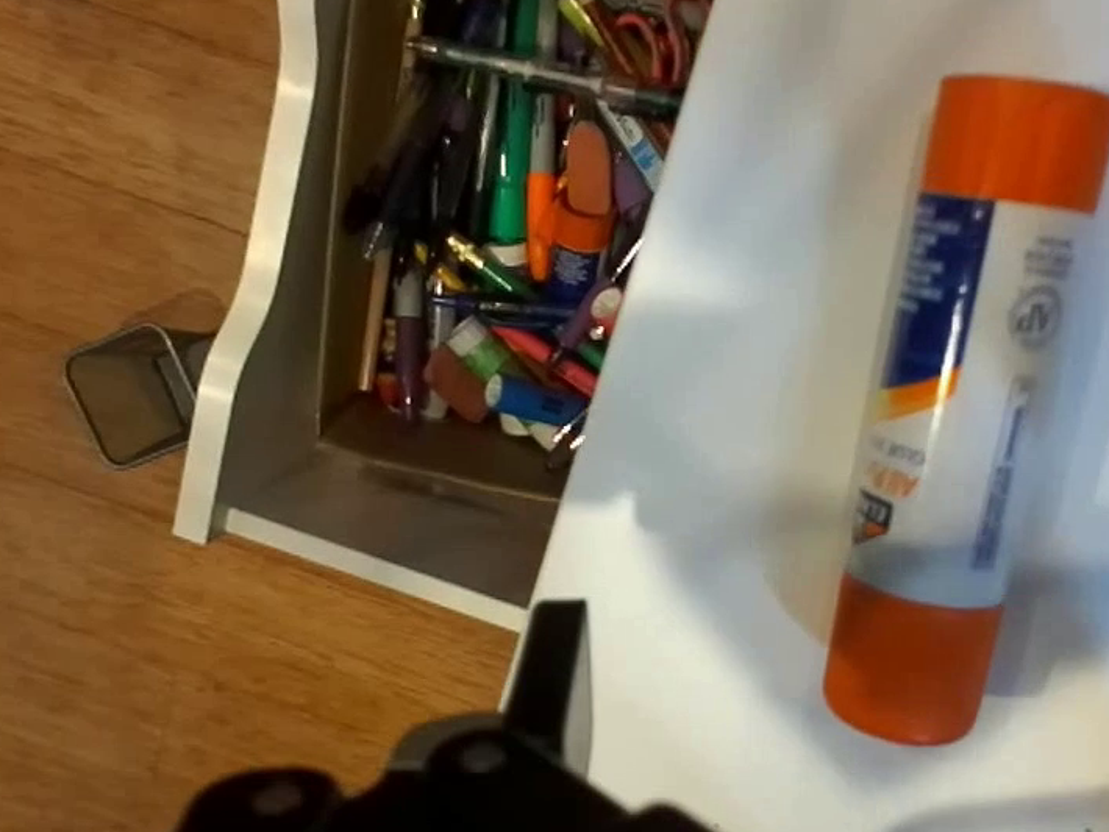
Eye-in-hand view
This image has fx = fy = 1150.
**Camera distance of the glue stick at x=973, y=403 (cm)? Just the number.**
18.3

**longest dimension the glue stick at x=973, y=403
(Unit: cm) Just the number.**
10.8

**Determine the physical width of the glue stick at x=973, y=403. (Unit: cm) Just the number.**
2.7

